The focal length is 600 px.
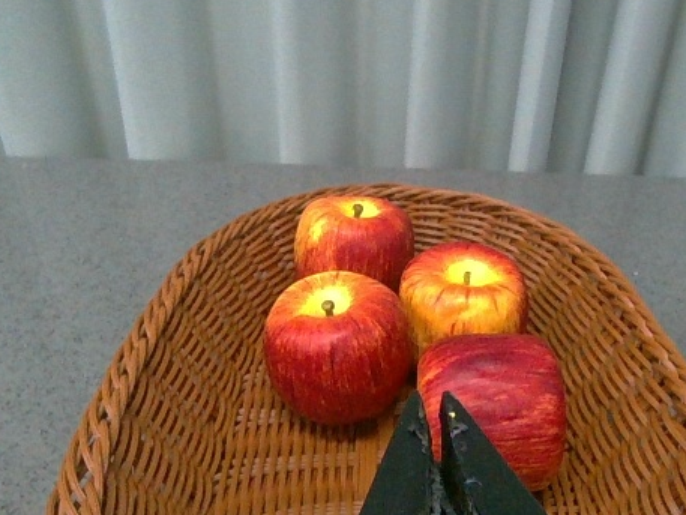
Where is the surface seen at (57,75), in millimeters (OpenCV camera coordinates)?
(-299, -190, 641)

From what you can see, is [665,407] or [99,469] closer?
[99,469]

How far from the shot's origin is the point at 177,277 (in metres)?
0.322

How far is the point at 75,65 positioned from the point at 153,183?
0.563 ft

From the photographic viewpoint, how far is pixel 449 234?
400 mm

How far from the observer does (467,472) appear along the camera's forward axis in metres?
0.076

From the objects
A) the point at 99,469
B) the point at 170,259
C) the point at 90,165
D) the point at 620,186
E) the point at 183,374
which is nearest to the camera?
the point at 99,469

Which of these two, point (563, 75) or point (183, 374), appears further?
point (563, 75)

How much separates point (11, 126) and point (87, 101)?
0.082 metres

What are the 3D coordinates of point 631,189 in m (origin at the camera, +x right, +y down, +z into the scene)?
(0.287, -0.067, 0.588)

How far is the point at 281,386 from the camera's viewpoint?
0.274 metres

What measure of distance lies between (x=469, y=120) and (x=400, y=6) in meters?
0.138

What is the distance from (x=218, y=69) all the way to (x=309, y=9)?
4.91 inches

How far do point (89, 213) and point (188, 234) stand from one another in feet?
0.357

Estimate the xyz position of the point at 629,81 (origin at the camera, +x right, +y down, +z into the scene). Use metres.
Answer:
(0.282, -0.173, 0.581)

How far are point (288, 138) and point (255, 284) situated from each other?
30.3 cm

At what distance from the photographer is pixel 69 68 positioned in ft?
2.117

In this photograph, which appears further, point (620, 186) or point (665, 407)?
point (620, 186)

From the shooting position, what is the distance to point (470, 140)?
65.3cm

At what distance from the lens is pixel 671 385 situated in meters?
0.237

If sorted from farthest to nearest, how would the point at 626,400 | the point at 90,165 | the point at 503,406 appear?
the point at 90,165 → the point at 626,400 → the point at 503,406

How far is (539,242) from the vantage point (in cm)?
35.8

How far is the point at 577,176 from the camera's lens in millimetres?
618
